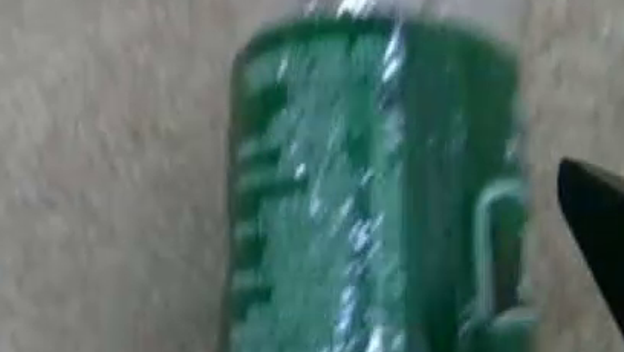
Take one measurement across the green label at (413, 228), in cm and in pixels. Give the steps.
Actual size ≈ 4.9 cm
Endpoints: (231, 220), (522, 233)
Size in the image = √((522 - 231)² + (233 - 220)²) = 291 px
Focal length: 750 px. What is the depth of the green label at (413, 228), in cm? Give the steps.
Distance from the camera = focal length · actual size / size in the image = 750 · 4.9 / 291 = 12.6 cm
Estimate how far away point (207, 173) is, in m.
0.18
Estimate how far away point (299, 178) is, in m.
0.12
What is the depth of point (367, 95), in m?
0.12
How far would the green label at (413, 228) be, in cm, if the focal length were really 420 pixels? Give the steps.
Distance from the camera = focal length · actual size / size in the image = 420 · 4.9 / 291 = 7.1 cm
